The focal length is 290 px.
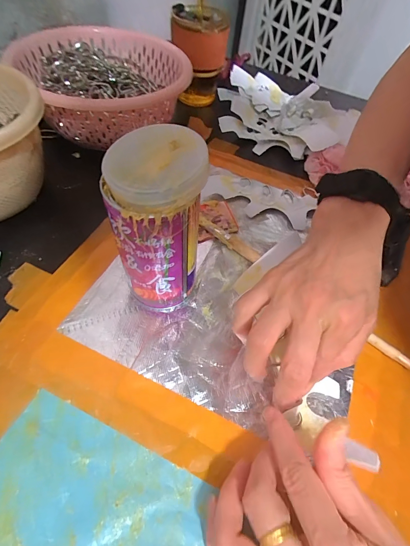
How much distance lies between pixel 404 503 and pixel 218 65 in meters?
0.551

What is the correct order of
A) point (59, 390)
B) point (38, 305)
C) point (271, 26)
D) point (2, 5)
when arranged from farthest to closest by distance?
point (271, 26) → point (2, 5) → point (38, 305) → point (59, 390)

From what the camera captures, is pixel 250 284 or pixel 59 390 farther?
pixel 250 284

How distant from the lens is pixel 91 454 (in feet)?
0.658

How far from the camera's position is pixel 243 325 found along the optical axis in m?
0.221

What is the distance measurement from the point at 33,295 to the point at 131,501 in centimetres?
18.8

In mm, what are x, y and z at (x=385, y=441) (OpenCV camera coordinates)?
(138, 129, 221)

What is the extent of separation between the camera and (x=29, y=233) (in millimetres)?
316

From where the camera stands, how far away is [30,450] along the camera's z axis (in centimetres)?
19.8

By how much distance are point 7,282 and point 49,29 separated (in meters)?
0.383

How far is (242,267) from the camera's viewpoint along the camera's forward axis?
1.021 ft

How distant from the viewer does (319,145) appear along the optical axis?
0.407 m

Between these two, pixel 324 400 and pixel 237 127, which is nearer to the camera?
pixel 324 400

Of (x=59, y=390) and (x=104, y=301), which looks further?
(x=104, y=301)

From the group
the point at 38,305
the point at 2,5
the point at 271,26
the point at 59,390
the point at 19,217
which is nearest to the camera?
the point at 59,390

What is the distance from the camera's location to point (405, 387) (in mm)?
244

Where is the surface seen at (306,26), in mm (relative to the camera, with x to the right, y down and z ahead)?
(231, -561, 662)

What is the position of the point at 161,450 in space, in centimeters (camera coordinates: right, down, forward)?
(-3.0, 12.5, 20.4)

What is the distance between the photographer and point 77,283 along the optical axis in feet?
0.937

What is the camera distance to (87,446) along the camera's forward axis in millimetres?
203

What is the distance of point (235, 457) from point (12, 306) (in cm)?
22.5

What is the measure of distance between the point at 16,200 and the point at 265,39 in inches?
30.49

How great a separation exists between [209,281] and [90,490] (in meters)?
0.187
